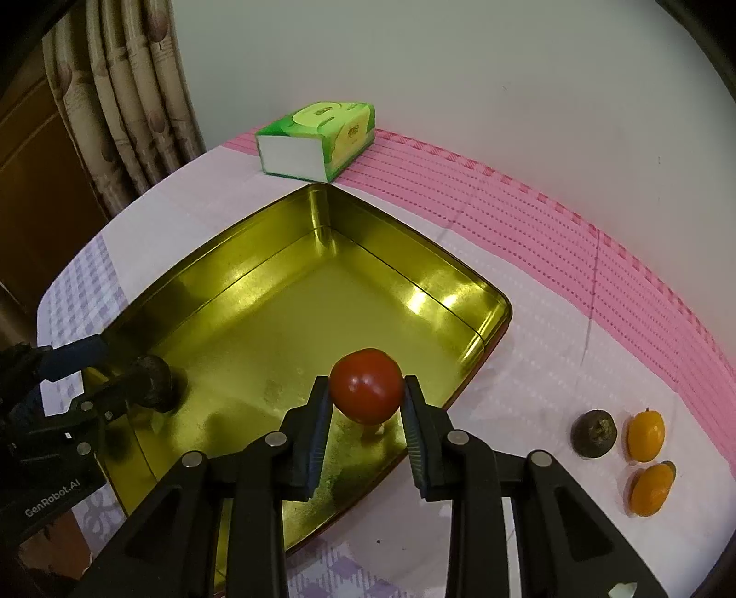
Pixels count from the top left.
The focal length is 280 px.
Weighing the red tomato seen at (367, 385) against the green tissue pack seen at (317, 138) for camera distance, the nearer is the red tomato.
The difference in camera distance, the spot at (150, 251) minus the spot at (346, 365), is 13.0 cm.
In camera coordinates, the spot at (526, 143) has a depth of 25.6 cm.
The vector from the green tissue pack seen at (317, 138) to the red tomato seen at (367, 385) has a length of 25.1 cm.
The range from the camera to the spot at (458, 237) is 24.1 cm.
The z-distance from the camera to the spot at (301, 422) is 8.8 cm.
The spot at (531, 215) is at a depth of 26.2 cm.
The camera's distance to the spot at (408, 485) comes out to 13.6 cm.
